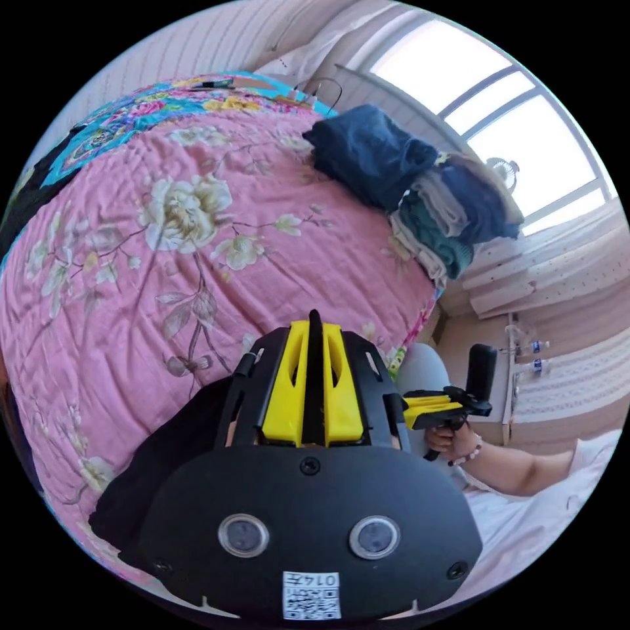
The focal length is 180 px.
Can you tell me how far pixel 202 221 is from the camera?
0.991 feet

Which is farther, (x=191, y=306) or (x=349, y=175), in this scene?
(x=349, y=175)

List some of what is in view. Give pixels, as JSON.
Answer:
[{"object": "black pants", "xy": [167, 453]}, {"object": "bed", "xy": [131, 275]}, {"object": "bottles", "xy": [537, 367]}]

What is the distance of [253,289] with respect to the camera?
12.38 inches

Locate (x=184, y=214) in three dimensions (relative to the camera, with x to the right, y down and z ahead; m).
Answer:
(-0.277, -0.222, 0.287)

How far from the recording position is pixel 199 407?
234mm

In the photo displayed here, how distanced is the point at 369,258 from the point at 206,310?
15.77 inches

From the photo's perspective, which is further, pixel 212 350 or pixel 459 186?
pixel 459 186

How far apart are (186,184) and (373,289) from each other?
0.531 meters

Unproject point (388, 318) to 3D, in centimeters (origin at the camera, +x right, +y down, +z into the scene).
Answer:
(18.4, -0.6, 45.0)

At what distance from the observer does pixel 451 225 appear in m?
0.473

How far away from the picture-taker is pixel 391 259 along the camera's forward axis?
0.512 meters

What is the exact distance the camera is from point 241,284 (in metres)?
0.307

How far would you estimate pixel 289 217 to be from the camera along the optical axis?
0.384 meters

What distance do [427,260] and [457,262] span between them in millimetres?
111

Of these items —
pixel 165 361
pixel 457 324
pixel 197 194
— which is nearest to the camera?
pixel 165 361

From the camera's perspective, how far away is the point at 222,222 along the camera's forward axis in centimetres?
31.9

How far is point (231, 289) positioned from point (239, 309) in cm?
3.8
